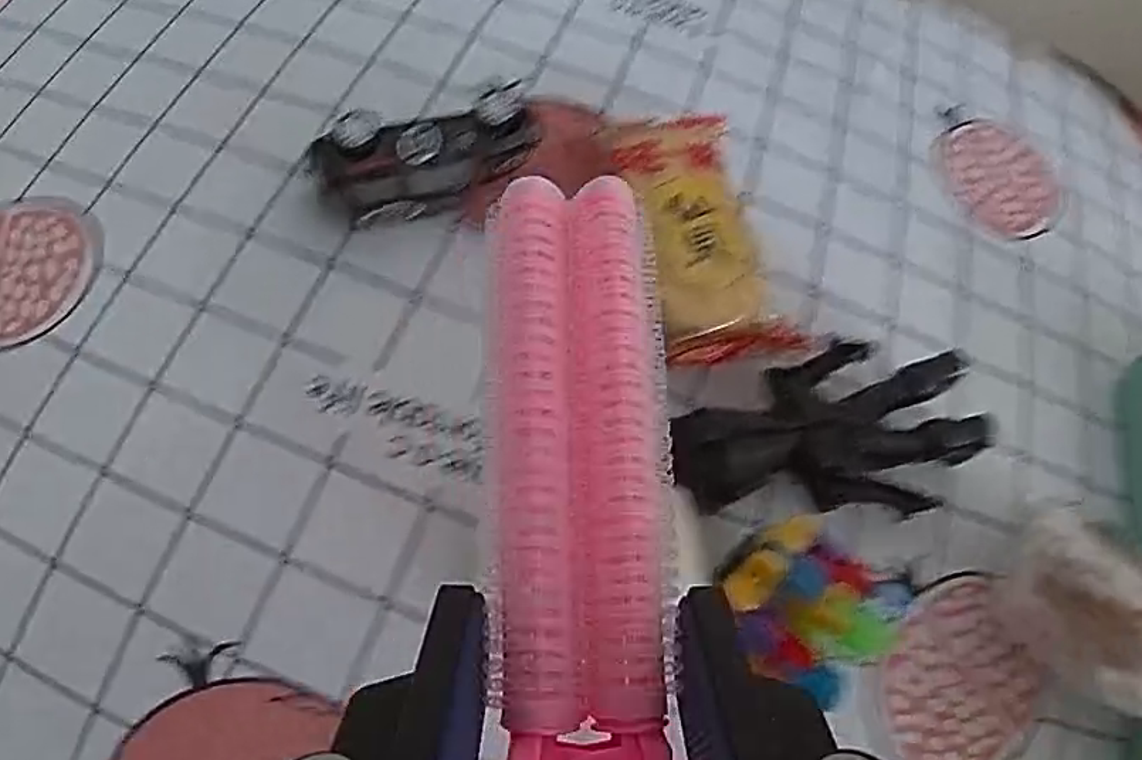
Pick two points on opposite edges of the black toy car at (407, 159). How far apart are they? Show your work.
True span ≈ 7.0 cm
Endpoints: (318, 177), (541, 134)
Span in the image = √((541 - 318)² + (177 - 134)²) = 227 px
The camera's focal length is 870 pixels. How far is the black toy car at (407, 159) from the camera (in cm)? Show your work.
Distance = focal length · true span / span in the image = 870 · 7.0 / 227 = 26.8 cm
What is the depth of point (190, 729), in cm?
19.2
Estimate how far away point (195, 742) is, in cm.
19.1
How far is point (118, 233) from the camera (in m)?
0.253
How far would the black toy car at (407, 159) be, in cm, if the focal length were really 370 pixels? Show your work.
Distance = focal length · true span / span in the image = 370 · 7.0 / 227 = 11.4 cm
